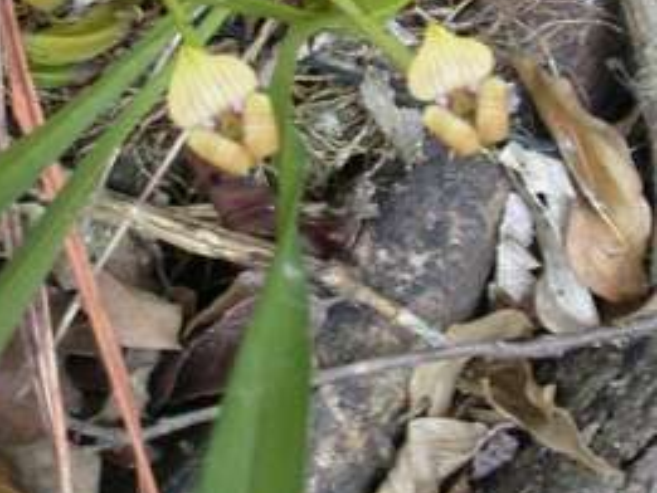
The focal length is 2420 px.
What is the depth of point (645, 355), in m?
0.727
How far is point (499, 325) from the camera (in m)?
0.747
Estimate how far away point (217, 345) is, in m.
0.753
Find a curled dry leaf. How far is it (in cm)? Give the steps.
Pixel: (600, 187)
Edges: (534, 64), (635, 298)
Size in pixels = √((635 - 534)² + (298 - 64)²) = 255 px
Actual size ≈ 7.8 cm
Depth = focal length × actual size / size in pixels = 2420 × 7.8 / 255 = 74.0 cm
